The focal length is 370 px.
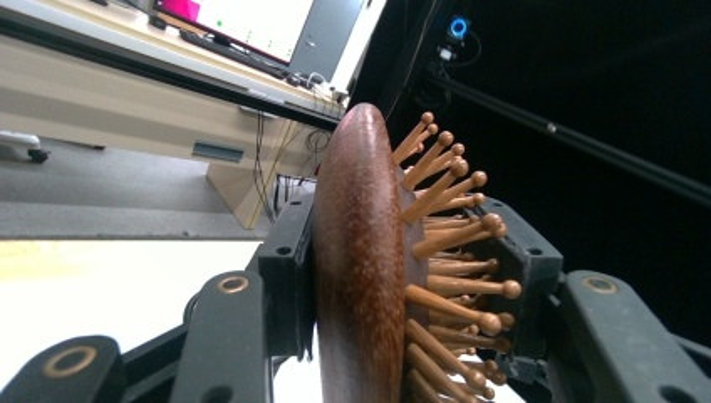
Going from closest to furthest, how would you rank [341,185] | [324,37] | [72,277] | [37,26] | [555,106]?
1. [341,185]
2. [72,277]
3. [37,26]
4. [555,106]
5. [324,37]

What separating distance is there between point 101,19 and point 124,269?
1038mm

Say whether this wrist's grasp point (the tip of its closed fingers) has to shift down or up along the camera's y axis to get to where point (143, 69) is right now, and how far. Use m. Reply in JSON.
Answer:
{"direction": "up", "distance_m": 0.347}

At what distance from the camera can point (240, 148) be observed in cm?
158.8

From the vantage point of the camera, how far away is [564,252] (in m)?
1.140

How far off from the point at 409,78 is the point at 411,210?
144.7 cm

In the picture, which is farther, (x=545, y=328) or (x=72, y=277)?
(x=72, y=277)

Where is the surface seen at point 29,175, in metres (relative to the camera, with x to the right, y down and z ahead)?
(-1.324, -0.104, 1.459)

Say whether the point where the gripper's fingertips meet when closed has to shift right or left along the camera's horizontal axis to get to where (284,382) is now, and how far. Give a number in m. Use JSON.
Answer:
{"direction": "left", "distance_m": 0.084}

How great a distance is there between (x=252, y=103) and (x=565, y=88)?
1000 mm

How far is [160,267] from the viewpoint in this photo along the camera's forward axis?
0.450 m

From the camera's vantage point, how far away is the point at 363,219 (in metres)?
0.073

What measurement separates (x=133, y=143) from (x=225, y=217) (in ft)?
2.019

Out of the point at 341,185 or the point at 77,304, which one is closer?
the point at 341,185

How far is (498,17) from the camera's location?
4.365ft

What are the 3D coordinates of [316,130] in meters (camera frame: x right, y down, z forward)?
(-0.197, -0.343, 1.759)

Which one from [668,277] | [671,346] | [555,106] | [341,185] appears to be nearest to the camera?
[671,346]

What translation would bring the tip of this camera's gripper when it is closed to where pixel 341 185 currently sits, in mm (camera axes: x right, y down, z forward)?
(-13, -11, -33)

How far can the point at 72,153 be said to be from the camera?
1737 millimetres

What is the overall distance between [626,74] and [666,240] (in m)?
0.480

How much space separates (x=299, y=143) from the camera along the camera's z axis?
1.740m

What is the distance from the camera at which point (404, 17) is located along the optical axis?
133.3 centimetres

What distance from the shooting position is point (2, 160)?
1.471 metres

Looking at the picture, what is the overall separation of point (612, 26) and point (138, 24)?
1.532 m

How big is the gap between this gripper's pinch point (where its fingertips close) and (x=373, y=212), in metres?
0.040

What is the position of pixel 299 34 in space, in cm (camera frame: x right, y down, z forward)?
(-28.0, -81.2, 176.7)
